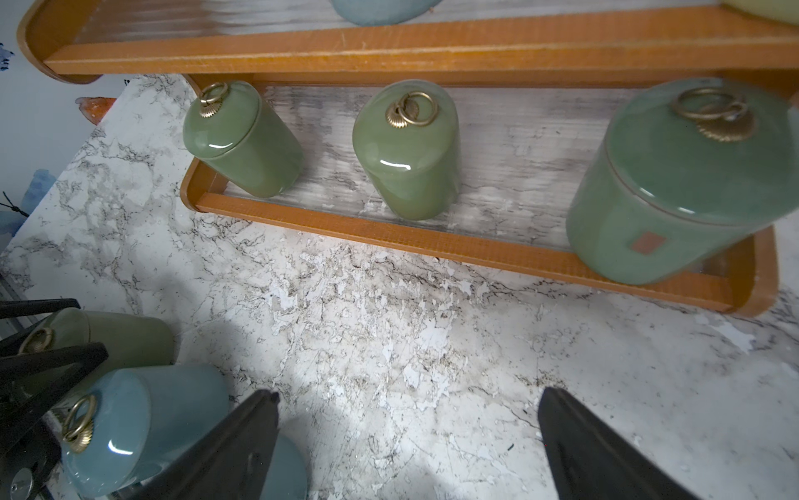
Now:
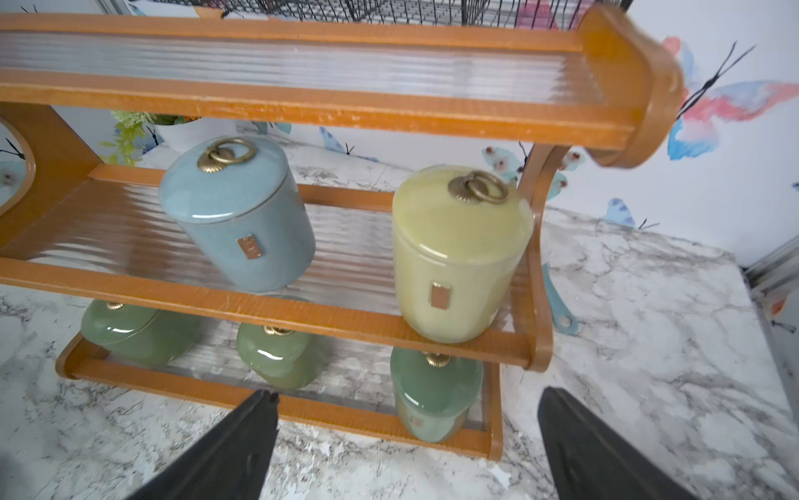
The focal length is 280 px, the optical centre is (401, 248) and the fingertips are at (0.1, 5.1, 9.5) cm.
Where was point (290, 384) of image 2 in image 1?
[416, 213]
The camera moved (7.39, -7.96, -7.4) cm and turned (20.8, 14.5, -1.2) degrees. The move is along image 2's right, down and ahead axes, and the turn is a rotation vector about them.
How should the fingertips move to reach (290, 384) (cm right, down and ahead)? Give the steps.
In image 1: (416, 213)
Lens distortion: small, but non-square pixels can throw off triangulation
Estimated depth ≈ 29.2 cm
Right of the camera ≈ -11.6 cm
Down from the camera ≈ 13.3 cm
From the fingertips = (right, down, depth) - fingertips = (-11.6, 13.3, 29.2) - (0.1, 5.1, 9.5) = (-11.7, 8.2, 19.7) cm
Between the fingers? no
